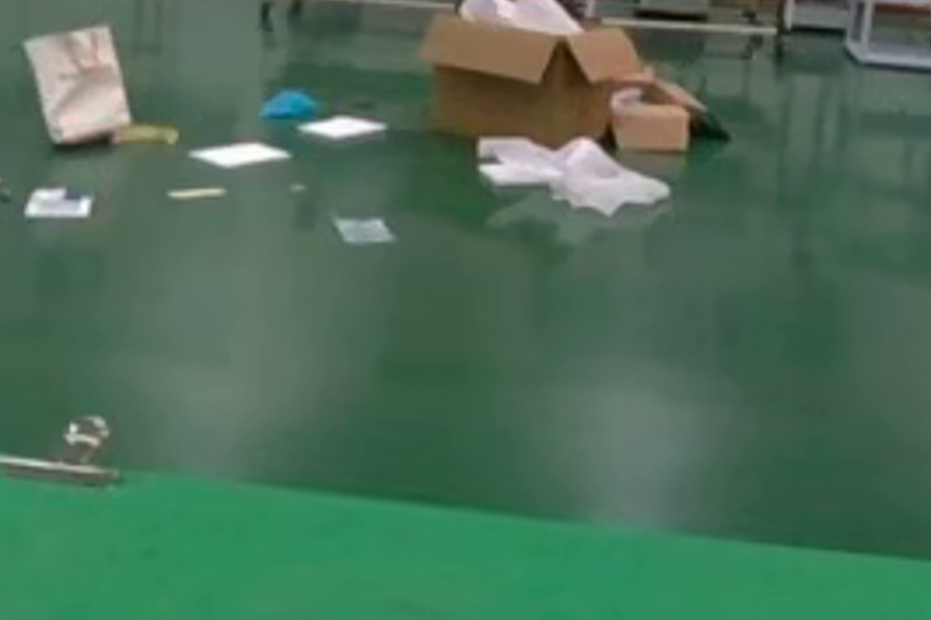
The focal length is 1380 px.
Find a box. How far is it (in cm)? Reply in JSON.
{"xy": [505, 82], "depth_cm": 454.9}
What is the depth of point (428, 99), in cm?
511.0
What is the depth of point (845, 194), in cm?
426.7
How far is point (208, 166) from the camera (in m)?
4.140
